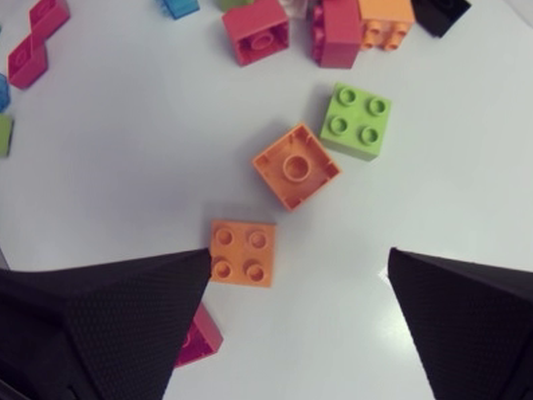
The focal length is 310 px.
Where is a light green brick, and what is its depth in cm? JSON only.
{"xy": [355, 121], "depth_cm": 15.0}
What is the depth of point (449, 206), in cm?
16.8
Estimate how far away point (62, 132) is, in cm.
16.2
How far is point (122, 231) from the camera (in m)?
0.158
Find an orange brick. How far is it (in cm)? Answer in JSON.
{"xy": [243, 253], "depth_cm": 14.2}
